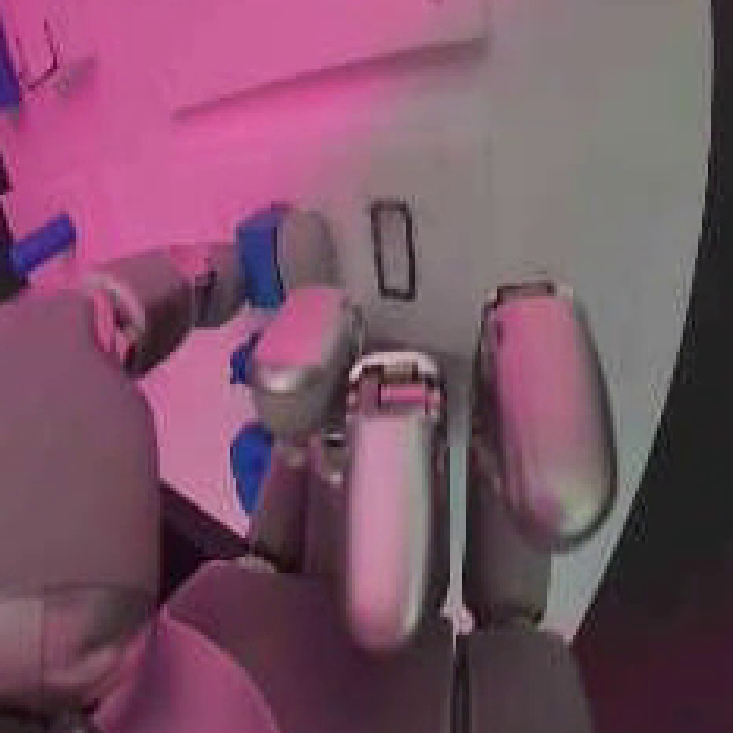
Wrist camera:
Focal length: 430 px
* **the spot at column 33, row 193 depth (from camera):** 8 inches
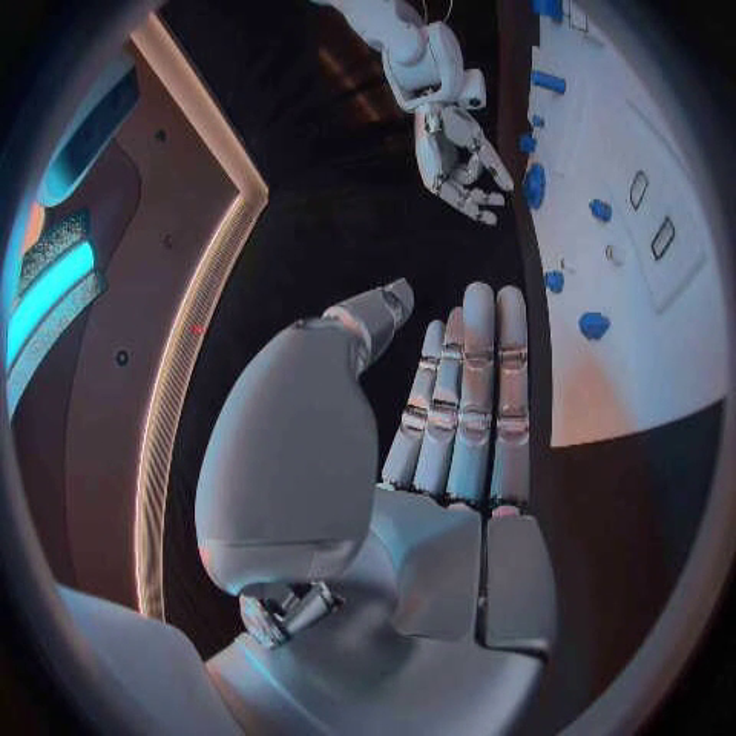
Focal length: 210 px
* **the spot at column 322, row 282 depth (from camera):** 35 inches
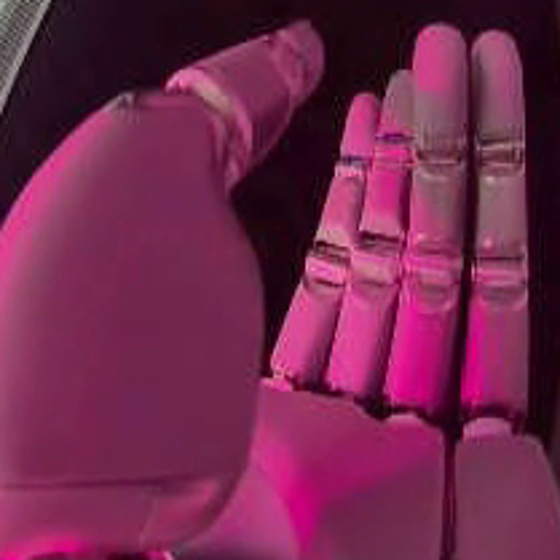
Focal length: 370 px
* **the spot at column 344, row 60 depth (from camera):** 27 inches
